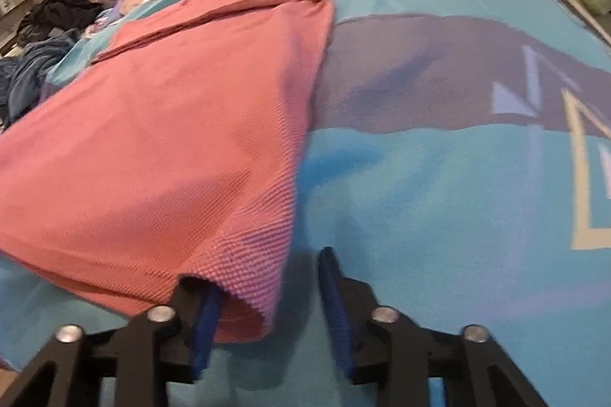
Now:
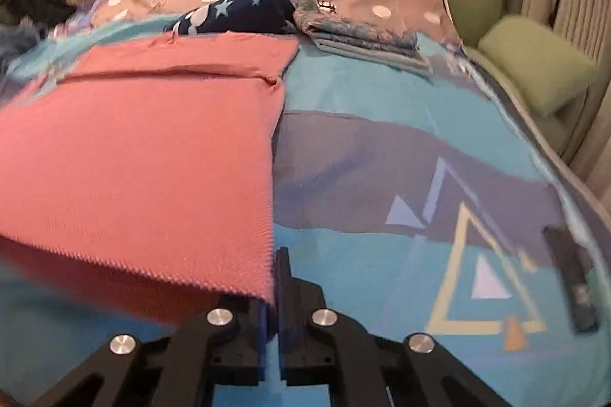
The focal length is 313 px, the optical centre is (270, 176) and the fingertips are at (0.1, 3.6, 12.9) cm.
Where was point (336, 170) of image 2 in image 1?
[411, 66]
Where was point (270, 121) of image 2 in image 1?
[321, 33]
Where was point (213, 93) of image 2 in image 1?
[254, 22]
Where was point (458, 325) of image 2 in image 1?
[602, 234]
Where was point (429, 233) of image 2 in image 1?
[543, 122]
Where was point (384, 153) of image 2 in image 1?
[461, 44]
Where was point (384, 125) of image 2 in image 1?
[453, 19]
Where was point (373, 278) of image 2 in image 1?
[496, 183]
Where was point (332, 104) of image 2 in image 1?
[389, 7]
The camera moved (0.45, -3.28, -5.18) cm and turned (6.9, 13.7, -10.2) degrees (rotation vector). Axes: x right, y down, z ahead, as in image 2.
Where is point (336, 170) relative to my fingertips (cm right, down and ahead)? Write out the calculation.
Match in image 1: (411, 66)
Lens distortion: too large to triangulate
Estimated depth: about 27.3 cm
Right of the camera: about 5.9 cm
Down from the camera: about -0.6 cm
Offset = (right, down, depth) - fingertips = (5.9, -0.6, 27.3) - (0.1, 3.6, 12.9) = (5.8, -4.2, 14.4) cm
Between the fingers? no
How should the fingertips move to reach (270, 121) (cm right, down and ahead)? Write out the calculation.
Match in image 1: (321, 33)
Lens distortion: too large to triangulate
Estimated depth: about 30.9 cm
Right of the camera: about 0.0 cm
Down from the camera: about -5.6 cm
Offset = (right, down, depth) - fingertips = (0.0, -5.6, 30.9) - (0.1, 3.6, 12.9) = (-0.1, -9.2, 18.0) cm
Between the fingers? no
